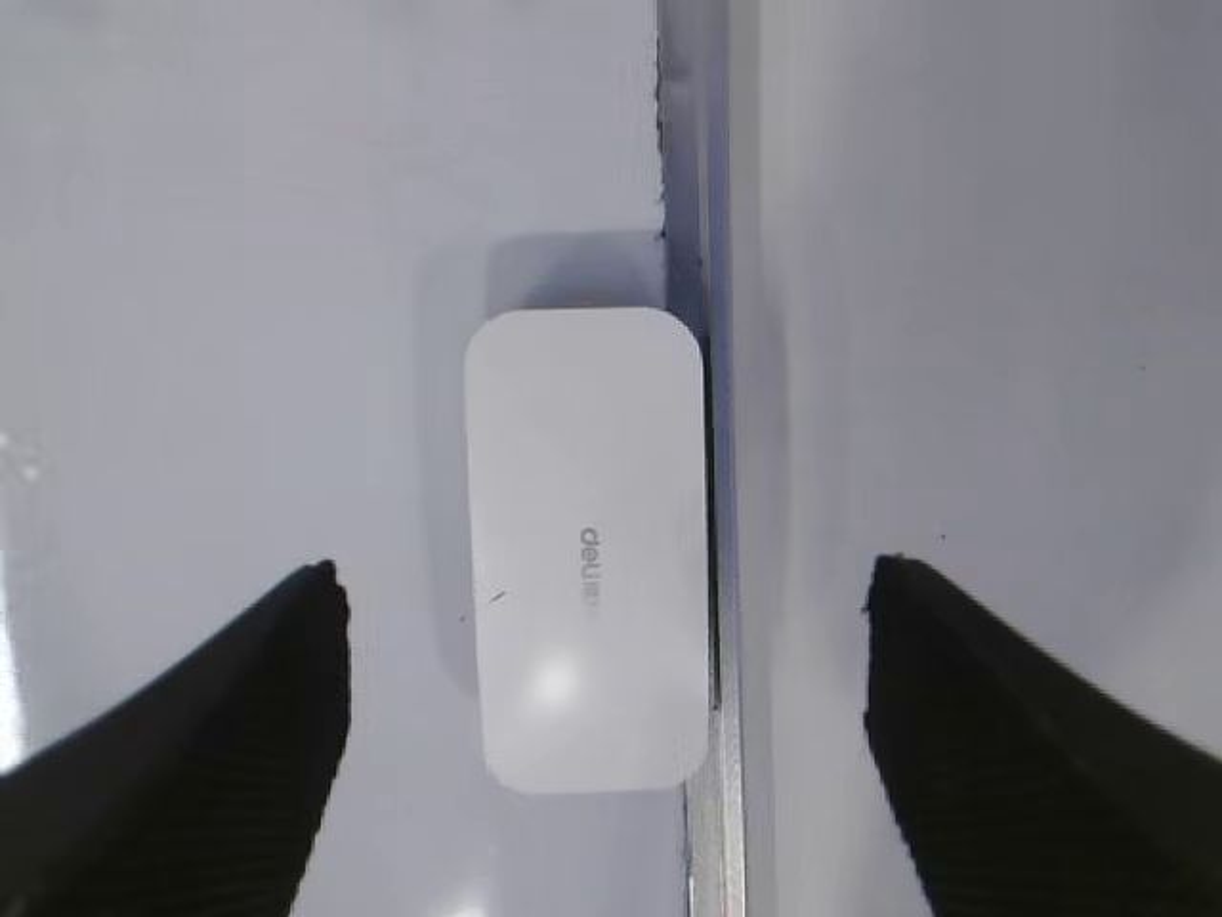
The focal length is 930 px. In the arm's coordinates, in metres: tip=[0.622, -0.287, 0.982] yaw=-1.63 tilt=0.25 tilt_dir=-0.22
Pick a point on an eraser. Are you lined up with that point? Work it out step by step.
Eraser: pixel (590, 547)
Spot straight below the gripper: (579, 438)
Error right in the image ~ 0.003 m
Error up in the image ~ -0.029 m
Image right, in the arm's axes = (cos(yaw), sin(yaw)) = (cos(-1.63), sin(-1.63)) = (-0.059, -0.998)
Image up, in the arm's axes = (-sin(yaw), cos(yaw)) = (0.998, -0.059)
Move = error right * image right + error up * image up = 0.003 * (-0.059, -0.998) + (-0.029) * (0.998, -0.059) = (-0.029, -0.001) m
New position = tip + move = (0.622, -0.287) + (-0.029, -0.001) = (0.593, -0.288) m
Length of the move = sqrt((-0.029)**2 + (-0.001)**2) = 0.029 m
Lined up (within 0.02 m)? 0.029 >= 0.02, so no
